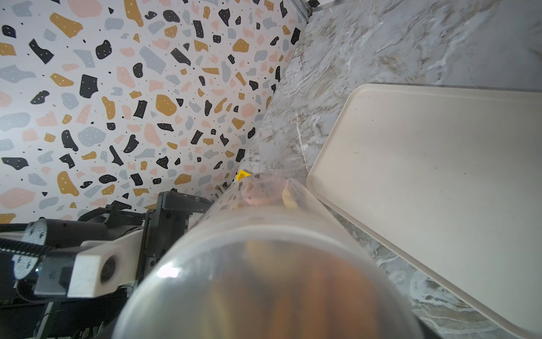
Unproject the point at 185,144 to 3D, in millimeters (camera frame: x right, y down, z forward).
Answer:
(-296, -79, 685)

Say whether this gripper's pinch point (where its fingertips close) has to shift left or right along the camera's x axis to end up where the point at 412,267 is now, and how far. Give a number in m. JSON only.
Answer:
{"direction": "right", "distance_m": 0.226}

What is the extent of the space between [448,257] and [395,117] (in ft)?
0.775

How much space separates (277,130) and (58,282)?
22.45 inches

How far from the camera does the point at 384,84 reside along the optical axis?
402 millimetres

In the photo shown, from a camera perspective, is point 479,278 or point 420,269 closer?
point 479,278

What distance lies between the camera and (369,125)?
40.7 centimetres

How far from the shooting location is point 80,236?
0.193 meters

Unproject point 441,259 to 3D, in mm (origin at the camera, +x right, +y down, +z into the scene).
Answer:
(252, 123, 273)

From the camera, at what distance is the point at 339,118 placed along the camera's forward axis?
1.505 ft

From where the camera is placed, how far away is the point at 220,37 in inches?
24.66

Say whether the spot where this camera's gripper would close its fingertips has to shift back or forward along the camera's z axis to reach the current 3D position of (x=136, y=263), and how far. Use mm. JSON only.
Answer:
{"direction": "forward", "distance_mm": 112}

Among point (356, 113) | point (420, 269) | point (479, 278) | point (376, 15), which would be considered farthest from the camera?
point (376, 15)

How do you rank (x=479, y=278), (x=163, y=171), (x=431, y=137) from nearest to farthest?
1. (x=479, y=278)
2. (x=431, y=137)
3. (x=163, y=171)

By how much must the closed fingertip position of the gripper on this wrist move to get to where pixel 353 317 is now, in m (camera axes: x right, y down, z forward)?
(0.029, -0.004, -0.031)

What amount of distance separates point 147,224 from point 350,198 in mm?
357

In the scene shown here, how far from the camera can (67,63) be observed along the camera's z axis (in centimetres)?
47.7

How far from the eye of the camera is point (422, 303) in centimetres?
27.7

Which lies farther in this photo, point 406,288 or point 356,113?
point 356,113

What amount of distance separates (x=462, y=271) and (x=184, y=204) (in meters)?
0.374

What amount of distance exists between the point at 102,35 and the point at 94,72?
3.54 inches

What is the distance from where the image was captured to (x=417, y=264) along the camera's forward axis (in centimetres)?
29.1

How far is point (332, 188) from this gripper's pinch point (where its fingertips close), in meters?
0.363

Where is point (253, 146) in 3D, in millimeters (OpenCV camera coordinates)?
(-51, -76, 713)

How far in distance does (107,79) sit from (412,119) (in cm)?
74.6

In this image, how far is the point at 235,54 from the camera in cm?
66.9

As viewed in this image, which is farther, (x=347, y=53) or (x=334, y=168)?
(x=347, y=53)
